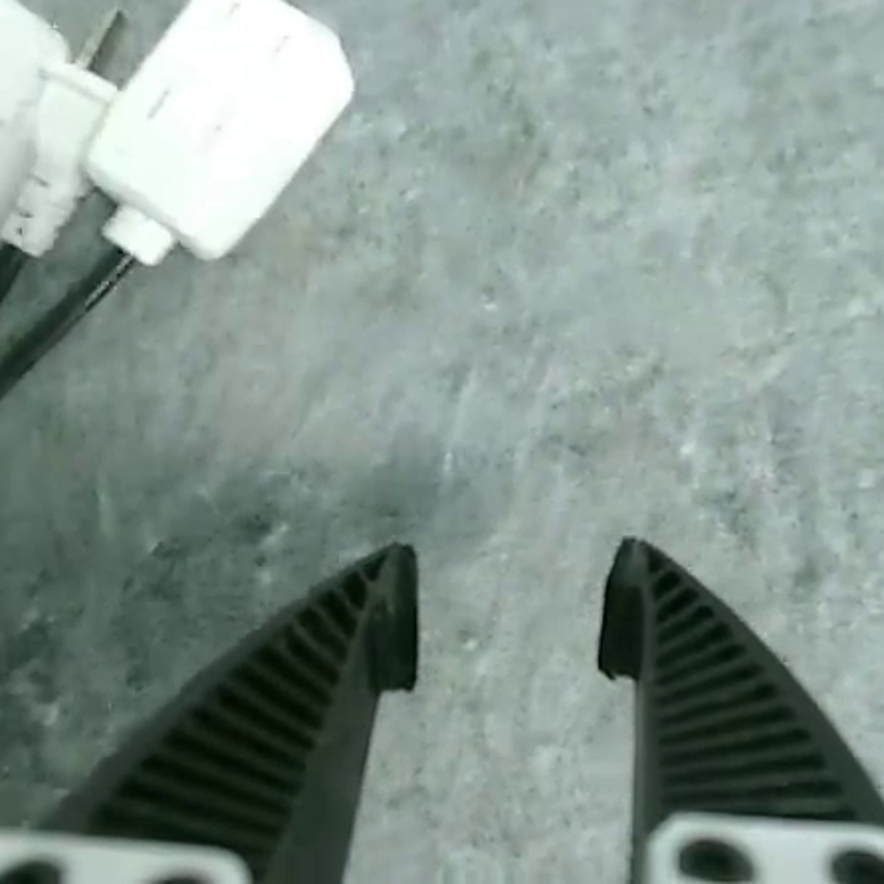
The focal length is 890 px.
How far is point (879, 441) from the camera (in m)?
0.17
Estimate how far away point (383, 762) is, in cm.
17.0
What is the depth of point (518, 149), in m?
0.18
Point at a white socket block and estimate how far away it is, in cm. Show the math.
Pixel: (221, 111)
Edge pixels: (146, 215), (299, 11)
Span in pixels = sqrt((299 - 146)^2 + (215 - 11)^2) = 255 px
Physical span: about 4.8 cm
Distance from the camera = focal length * physical span / span in pixels = 890 * 4.8 / 255 = 16.8 cm
